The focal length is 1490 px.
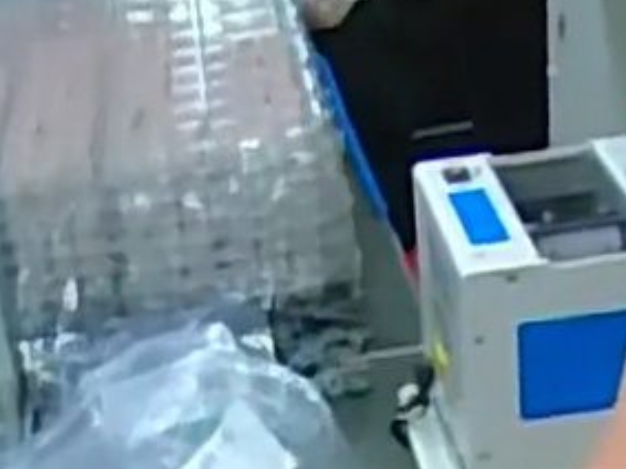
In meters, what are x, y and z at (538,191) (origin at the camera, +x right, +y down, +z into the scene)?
(0.122, -0.023, 0.805)

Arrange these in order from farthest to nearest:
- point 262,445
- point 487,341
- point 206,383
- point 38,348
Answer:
point 38,348, point 206,383, point 262,445, point 487,341

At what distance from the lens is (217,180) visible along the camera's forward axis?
1075 mm

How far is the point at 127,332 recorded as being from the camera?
42.80 inches

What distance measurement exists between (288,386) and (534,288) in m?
0.197

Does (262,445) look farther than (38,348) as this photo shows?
No

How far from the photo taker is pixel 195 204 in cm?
109.4

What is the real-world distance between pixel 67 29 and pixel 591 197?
68.4 cm

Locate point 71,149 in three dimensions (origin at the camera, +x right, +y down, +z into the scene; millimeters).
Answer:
(-179, -63, 1104)

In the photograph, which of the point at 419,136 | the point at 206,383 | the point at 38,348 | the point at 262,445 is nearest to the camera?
the point at 262,445

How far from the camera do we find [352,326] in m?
1.098

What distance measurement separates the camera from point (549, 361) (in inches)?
29.02

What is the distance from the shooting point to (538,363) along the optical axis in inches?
29.01

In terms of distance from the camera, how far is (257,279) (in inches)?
42.82

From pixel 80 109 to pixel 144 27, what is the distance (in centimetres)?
9.6

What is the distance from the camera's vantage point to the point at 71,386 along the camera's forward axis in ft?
3.304

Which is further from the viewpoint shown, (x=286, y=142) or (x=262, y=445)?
(x=286, y=142)

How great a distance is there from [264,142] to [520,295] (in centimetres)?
39.2

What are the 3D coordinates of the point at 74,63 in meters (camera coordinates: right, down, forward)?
(-0.213, -0.153, 1.324)

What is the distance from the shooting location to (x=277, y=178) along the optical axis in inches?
41.79

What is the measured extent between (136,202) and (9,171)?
0.310 ft

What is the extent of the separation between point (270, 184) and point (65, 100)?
311 mm

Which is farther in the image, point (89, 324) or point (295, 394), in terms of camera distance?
point (89, 324)
